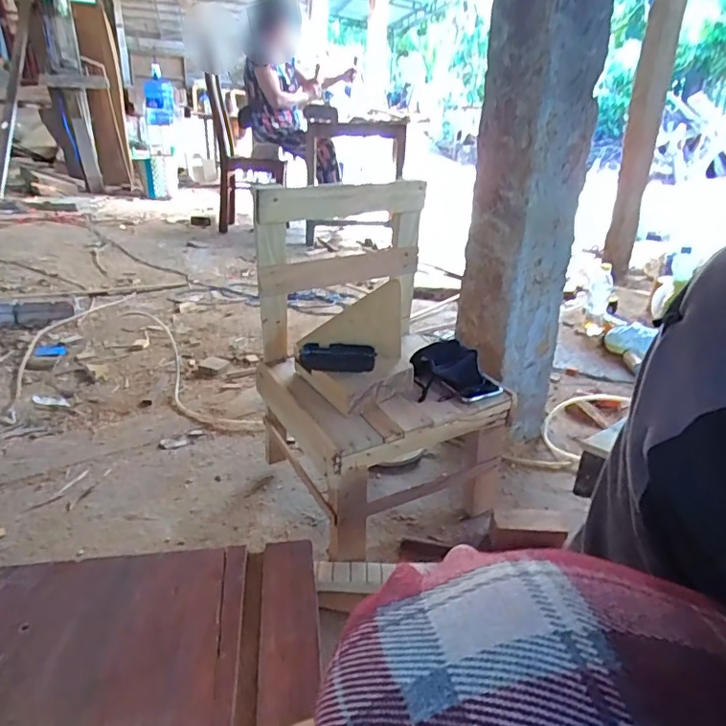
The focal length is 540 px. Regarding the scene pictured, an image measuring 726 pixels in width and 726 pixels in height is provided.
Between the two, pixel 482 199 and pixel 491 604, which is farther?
pixel 482 199

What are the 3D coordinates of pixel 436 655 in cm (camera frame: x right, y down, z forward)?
(2.0, 8.1, 15.1)

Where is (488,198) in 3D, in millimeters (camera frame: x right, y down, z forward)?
(235, -306, 1007)

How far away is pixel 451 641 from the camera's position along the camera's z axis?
0.498ft

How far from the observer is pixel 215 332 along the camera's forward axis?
1806mm

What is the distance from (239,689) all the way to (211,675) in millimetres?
27

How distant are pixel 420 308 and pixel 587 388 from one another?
0.79m

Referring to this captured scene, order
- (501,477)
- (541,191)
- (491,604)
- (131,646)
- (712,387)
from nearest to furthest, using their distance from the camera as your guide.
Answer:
(491,604) < (712,387) < (131,646) < (541,191) < (501,477)

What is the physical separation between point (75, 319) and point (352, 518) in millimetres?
1525

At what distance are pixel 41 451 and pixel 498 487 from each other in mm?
920

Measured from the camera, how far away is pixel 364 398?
0.79 meters

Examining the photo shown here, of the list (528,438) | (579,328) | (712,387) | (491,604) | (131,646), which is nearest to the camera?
(491,604)

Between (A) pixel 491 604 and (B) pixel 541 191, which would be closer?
(A) pixel 491 604

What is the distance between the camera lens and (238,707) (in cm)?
45.1

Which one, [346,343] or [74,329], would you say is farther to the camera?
[74,329]

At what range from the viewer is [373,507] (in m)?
0.78

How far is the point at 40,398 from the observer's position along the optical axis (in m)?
1.34

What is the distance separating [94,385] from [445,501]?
97.7 centimetres

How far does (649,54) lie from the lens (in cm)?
232.6

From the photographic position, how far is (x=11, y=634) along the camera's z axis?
500mm

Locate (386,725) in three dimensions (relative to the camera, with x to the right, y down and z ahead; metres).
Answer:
(0.006, 0.098, 0.146)

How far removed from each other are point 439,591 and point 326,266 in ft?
2.57

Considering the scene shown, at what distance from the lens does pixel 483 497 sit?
990 mm
